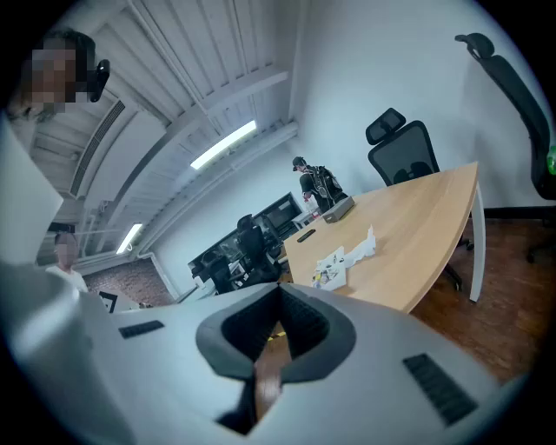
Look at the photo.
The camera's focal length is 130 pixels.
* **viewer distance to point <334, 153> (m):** 2.10
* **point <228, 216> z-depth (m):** 3.26
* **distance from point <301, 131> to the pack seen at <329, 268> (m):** 3.11
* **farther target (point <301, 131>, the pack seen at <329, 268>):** point <301, 131>
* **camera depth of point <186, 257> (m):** 3.32
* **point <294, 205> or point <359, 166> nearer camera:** point <359, 166>
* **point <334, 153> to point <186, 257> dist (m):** 4.51
